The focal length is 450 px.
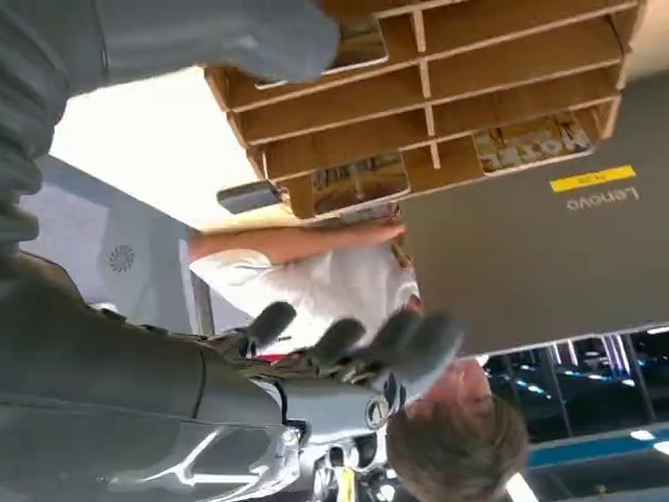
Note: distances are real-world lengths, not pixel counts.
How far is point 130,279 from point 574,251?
136.2 cm

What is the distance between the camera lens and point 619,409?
523.0 cm

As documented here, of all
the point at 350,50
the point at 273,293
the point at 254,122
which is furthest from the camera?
the point at 273,293

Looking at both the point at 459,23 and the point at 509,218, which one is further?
the point at 509,218

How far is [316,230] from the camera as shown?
75.1 cm

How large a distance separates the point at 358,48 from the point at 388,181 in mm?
79

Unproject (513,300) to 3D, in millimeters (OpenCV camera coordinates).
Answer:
(150, 42, 374)

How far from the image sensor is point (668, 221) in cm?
37.5

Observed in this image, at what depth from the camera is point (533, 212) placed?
0.40 meters

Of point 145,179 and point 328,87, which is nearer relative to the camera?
point 328,87

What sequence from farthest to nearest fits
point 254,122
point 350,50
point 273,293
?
point 273,293, point 254,122, point 350,50

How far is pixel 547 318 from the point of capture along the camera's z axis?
0.36 m

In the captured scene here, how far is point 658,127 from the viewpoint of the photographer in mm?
417

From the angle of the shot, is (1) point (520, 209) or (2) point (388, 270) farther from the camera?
(2) point (388, 270)

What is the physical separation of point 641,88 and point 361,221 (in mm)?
419

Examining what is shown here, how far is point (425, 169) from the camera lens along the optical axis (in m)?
0.28

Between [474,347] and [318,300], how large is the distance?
413 mm

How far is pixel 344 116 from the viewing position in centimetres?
23.8

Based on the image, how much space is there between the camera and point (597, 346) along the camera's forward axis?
556.2 centimetres

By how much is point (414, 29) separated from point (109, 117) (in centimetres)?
29.6

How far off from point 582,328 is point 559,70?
0.713 ft

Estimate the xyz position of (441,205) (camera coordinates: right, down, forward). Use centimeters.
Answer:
(10.1, -4.3, 42.6)

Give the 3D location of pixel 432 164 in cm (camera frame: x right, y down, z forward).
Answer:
(6.1, -5.3, 27.9)
